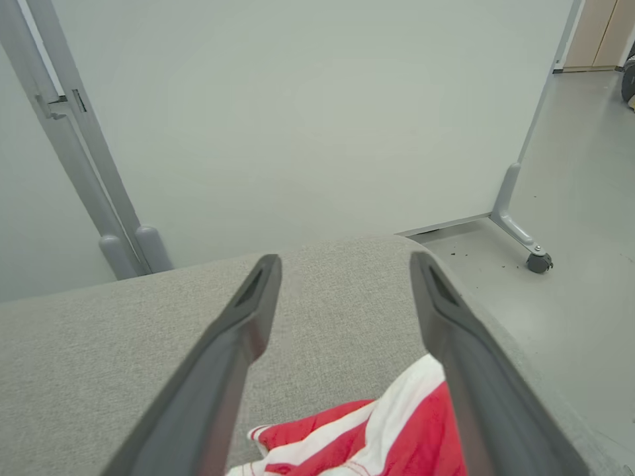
pixel x=600, y=352 depth value:
66 centimetres.
pixel x=604, y=54 depth (from camera):
276 centimetres.
depth reading for pixel x=435, y=325:
8 centimetres.
3D distance between pixel x=206, y=90 and pixel x=600, y=352:
95 centimetres.
pixel x=198, y=311 depth (from camera):
31 centimetres.
